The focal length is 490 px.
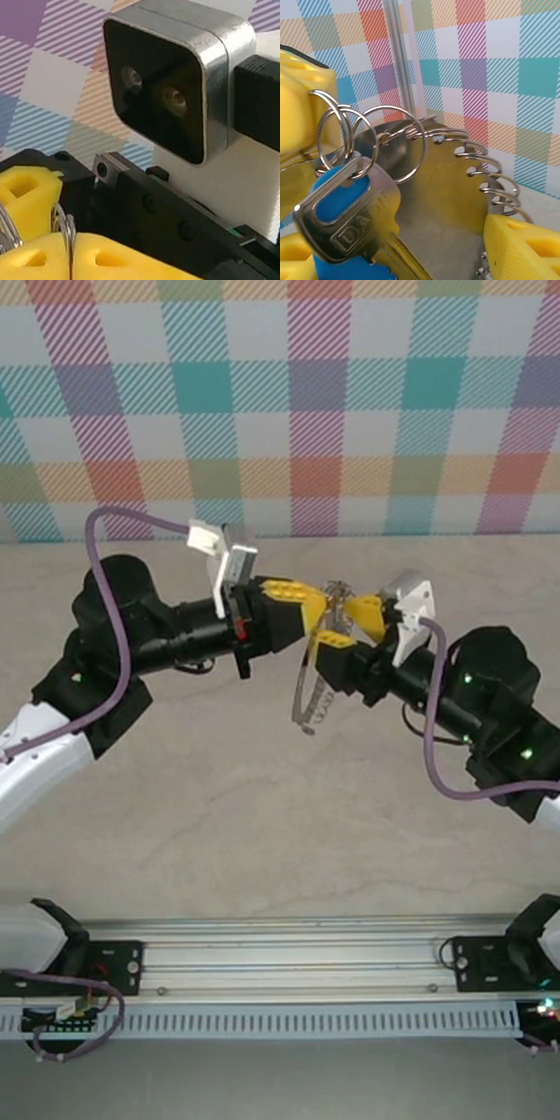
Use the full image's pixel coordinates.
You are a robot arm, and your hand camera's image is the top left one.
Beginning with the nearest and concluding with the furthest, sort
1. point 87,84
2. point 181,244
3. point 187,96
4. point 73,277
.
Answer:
point 73,277, point 187,96, point 181,244, point 87,84

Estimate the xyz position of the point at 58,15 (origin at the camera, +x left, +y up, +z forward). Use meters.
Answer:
(0.114, 0.176, 0.668)

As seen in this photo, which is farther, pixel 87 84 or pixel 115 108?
pixel 87 84

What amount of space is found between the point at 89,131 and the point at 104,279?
66.9cm

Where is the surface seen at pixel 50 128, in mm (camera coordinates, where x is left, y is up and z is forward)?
(138, 18, 744)

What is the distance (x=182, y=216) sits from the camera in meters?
0.16

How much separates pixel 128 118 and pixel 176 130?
0.073ft

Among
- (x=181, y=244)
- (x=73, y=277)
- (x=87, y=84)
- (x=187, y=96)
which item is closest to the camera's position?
(x=73, y=277)

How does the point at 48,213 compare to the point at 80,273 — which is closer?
the point at 80,273

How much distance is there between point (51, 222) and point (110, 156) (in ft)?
0.12

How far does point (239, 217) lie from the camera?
17.0 cm

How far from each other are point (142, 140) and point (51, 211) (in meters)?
0.58

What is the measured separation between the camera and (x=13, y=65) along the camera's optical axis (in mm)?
705

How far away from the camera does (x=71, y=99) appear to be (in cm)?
72.1

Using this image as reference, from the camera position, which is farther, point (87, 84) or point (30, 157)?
point (87, 84)

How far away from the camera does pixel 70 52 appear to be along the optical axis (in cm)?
69.1

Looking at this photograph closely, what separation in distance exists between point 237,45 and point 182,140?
0.03 meters

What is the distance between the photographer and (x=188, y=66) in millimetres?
131

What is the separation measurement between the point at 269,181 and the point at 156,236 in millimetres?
40

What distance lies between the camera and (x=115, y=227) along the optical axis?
0.18 meters

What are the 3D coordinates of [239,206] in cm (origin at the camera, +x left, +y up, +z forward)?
(-3.2, -2.1, 16.8)

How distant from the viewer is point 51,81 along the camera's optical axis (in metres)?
0.71

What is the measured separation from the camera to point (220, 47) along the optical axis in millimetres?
129
